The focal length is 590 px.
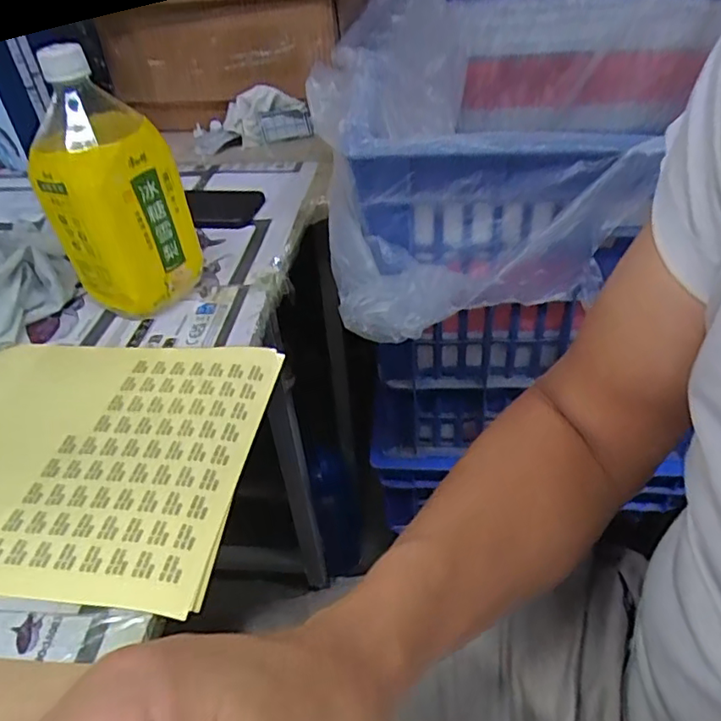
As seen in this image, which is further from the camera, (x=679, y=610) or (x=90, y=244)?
(x=90, y=244)

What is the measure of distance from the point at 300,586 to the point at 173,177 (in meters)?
0.802

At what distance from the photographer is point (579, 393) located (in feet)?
1.129

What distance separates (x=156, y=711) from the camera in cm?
15.7

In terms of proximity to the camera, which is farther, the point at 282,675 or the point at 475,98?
the point at 475,98

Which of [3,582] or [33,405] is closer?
[3,582]

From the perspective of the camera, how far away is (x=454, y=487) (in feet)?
1.058

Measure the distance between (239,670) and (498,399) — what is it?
0.600 m

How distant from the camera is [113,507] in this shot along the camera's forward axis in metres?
0.345

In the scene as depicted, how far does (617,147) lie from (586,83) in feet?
2.608

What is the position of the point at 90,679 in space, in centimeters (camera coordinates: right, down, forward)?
(-7.2, 8.5, 15.7)

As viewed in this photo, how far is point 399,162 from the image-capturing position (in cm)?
51.2

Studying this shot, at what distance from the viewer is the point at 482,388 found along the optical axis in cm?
71.1

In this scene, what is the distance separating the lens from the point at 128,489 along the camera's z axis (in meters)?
0.356

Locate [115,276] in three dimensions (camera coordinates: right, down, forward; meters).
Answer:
(-0.194, -0.067, 0.467)

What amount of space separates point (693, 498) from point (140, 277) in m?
0.410

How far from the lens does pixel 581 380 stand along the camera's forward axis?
0.342 m

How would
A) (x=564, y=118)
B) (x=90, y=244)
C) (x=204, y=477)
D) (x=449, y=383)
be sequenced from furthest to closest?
(x=564, y=118)
(x=449, y=383)
(x=90, y=244)
(x=204, y=477)

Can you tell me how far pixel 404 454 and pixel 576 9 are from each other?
93.2 centimetres

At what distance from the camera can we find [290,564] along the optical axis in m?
1.064

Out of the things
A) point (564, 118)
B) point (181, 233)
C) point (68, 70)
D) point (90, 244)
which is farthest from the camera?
point (564, 118)

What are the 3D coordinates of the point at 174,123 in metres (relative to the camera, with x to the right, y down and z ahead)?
(-0.283, -0.361, 0.898)

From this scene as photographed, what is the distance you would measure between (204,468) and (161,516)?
0.039 metres
